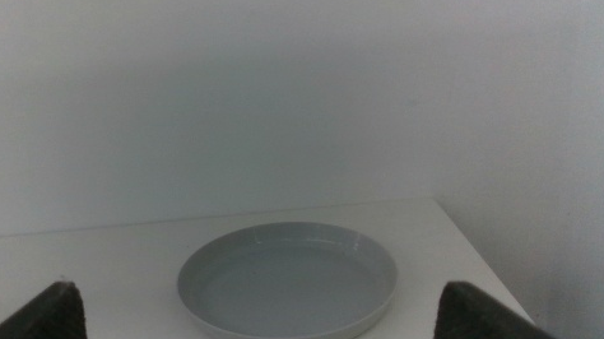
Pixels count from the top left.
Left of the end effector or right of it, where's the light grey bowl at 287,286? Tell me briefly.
The light grey bowl at 287,286 is positioned to the gripper's right.
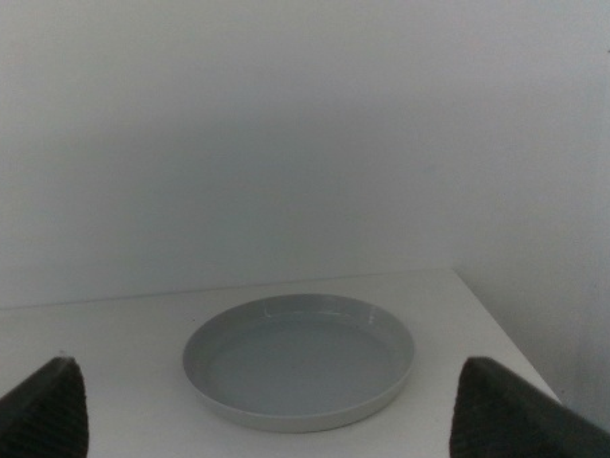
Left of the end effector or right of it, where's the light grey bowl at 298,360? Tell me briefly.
The light grey bowl at 298,360 is positioned to the gripper's right.
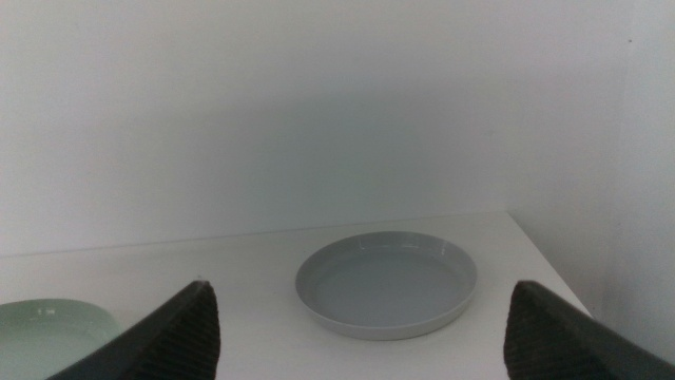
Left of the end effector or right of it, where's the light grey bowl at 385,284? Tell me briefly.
The light grey bowl at 385,284 is positioned to the gripper's right.
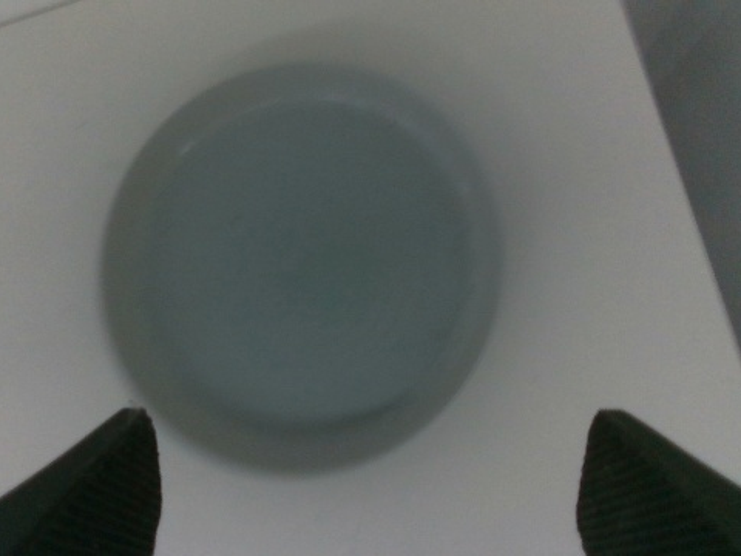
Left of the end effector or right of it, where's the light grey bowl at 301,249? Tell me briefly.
The light grey bowl at 301,249 is positioned to the gripper's left.
